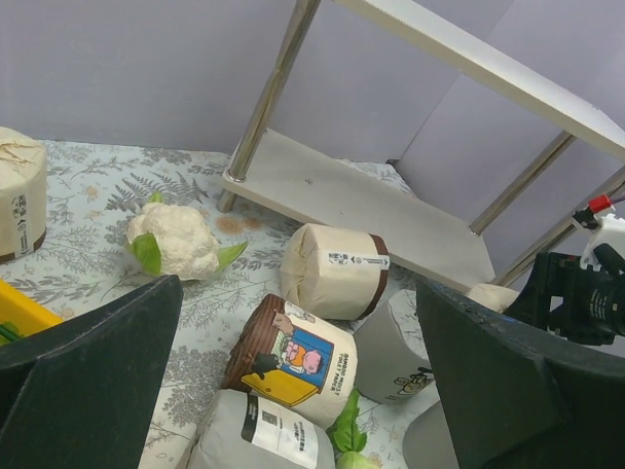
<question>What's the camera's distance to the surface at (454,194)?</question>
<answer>Looks like 92.5 centimetres.</answer>
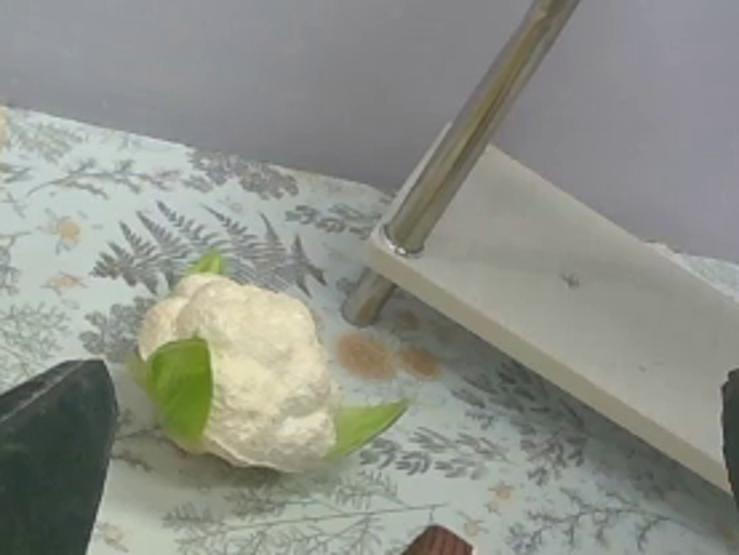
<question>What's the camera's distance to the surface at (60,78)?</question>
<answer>Looks like 69.7 centimetres.</answer>
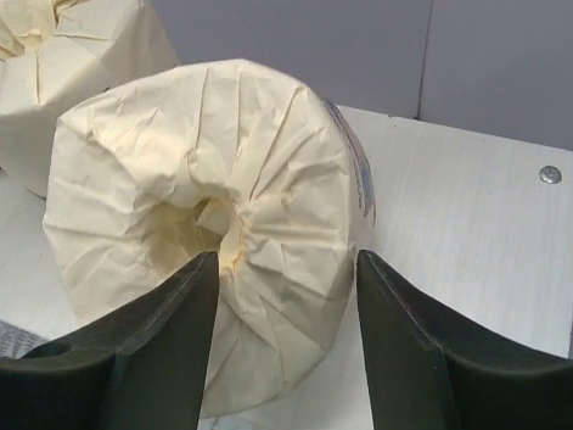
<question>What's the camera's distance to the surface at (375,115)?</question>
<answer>Looks like 30.8 centimetres.</answer>
